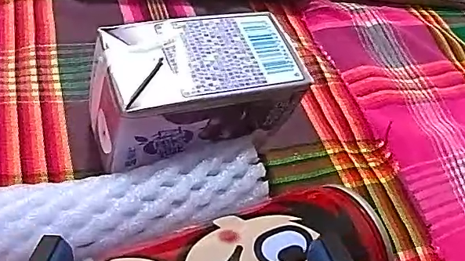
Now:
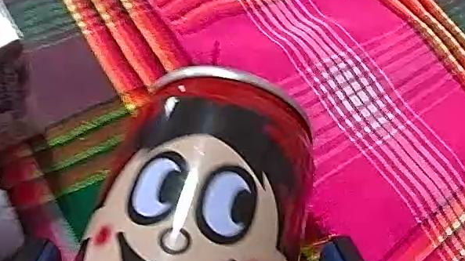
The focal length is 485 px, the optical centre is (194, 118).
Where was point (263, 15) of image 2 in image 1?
[417, 109]
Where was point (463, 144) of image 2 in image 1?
out of view
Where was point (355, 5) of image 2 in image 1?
out of view
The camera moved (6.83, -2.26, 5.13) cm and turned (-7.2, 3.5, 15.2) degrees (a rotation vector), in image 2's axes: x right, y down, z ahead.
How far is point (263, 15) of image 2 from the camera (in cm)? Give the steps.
Same point in image 1: (417, 109)
Lens distortion: too large to triangulate
Depth: about 19.4 cm
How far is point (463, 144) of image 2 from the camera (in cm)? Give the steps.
Same point in image 1: out of view, so can't triangulate
Depth: about 16.6 cm
